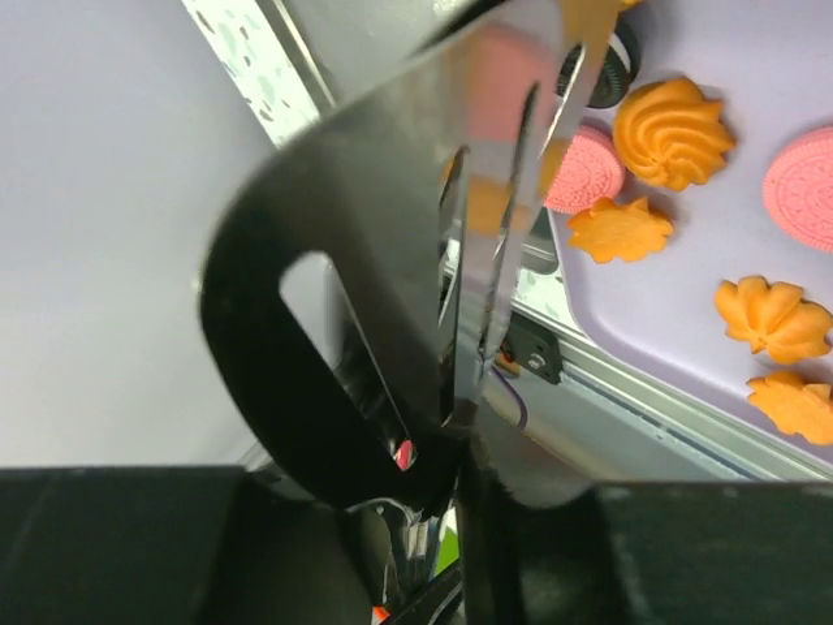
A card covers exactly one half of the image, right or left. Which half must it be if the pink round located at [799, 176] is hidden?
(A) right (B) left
A
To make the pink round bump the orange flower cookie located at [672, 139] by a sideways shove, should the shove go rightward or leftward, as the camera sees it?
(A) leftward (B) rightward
A
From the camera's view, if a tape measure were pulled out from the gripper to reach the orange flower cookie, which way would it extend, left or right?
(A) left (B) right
B
